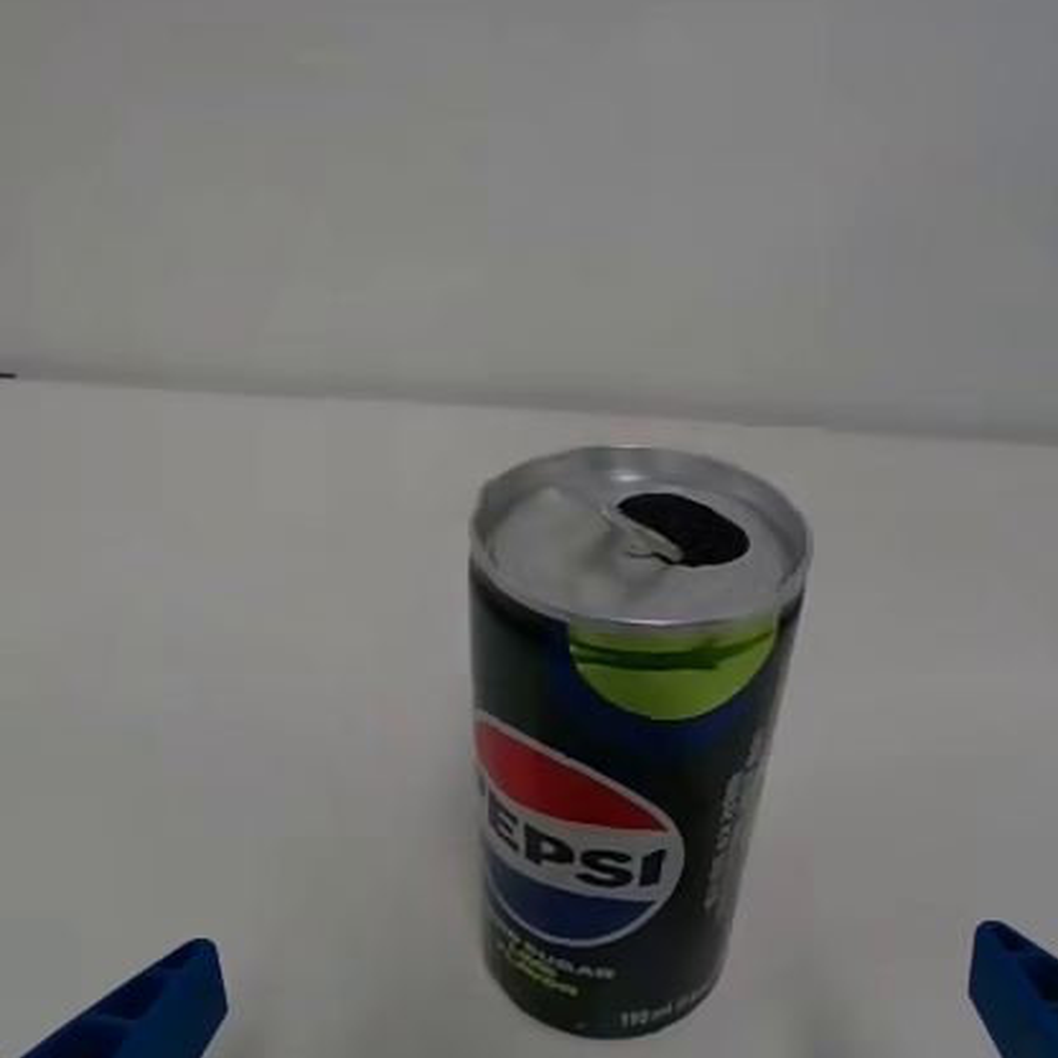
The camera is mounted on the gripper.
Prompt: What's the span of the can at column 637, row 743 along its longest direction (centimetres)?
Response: Around 11.1cm, longest side.

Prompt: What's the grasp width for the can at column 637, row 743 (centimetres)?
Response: Around 4.9cm across.

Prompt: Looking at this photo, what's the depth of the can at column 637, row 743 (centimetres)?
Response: The can at column 637, row 743 sits about 14.5cm away.

